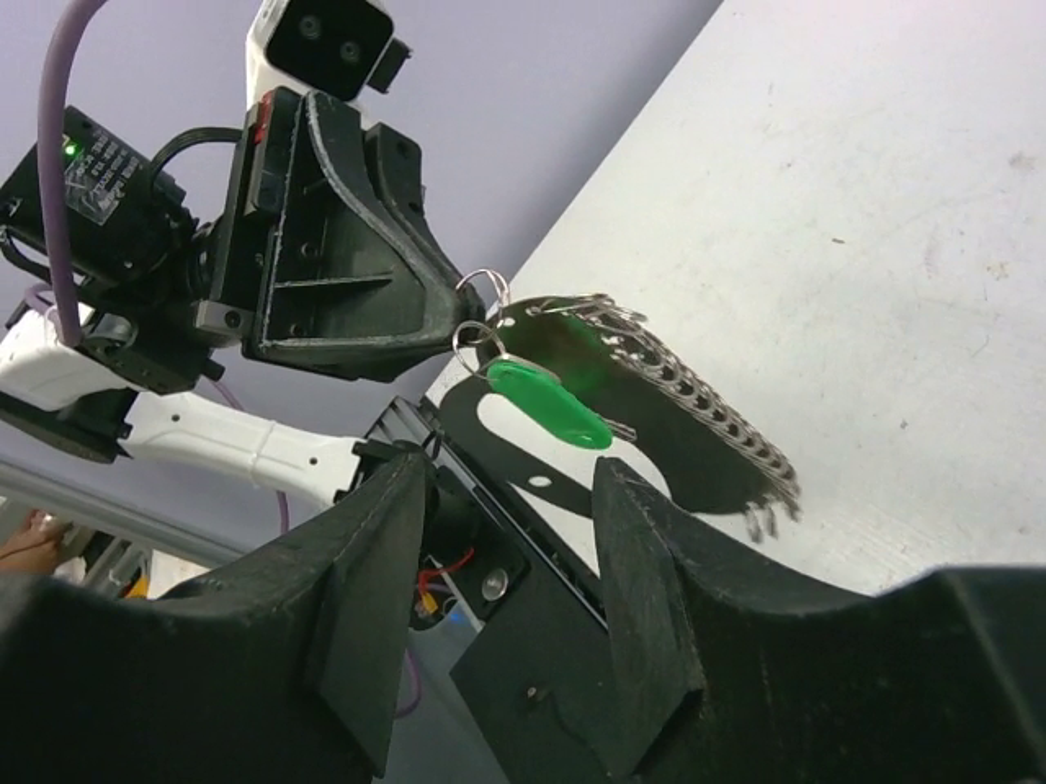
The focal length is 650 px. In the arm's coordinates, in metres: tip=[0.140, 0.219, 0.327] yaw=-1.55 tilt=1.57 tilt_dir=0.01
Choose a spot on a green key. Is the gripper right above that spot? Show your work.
Green key: pixel (531, 391)
Spot straight below the gripper: (919, 730)
Error right in the picture ~ 0.002 m
Error up in the picture ~ 0.028 m
Picture right, in the arm's axes = (cos(yaw), sin(yaw)) = (cos(-1.55), sin(-1.55)) = (0.021, -1.000)
Picture up, in the arm's axes = (-sin(yaw), cos(yaw)) = (1.000, 0.021)
Move = error right * picture right + error up * picture up = 0.002 * (0.021, -1.000) + 0.028 * (1.000, 0.021) = (0.028, -0.001) m
Target = tip + move = (0.140, 0.219) + (0.028, -0.001) = (0.168, 0.218) m
Length of the move = sqrt(0.028**2 + (-0.001)**2) = 0.028 m
Lined up (within 0.02 m)? 0.028 >= 0.02, so no
